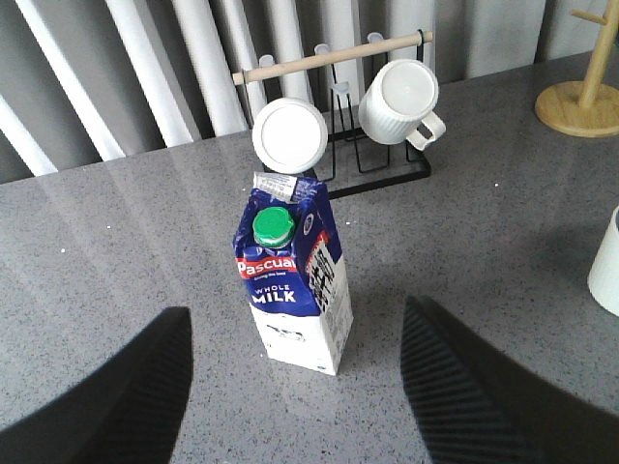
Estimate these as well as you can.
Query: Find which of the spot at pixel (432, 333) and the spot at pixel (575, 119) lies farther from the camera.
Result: the spot at pixel (575, 119)
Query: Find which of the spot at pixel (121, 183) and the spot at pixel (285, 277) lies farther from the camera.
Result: the spot at pixel (121, 183)
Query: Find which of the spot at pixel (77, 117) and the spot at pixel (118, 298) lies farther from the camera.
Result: the spot at pixel (77, 117)
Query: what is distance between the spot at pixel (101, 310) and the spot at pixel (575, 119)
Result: 695 mm
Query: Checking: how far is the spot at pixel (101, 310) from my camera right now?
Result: 574 mm
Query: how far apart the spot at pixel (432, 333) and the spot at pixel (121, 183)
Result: 725 mm
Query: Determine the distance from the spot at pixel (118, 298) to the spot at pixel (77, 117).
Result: 346 mm
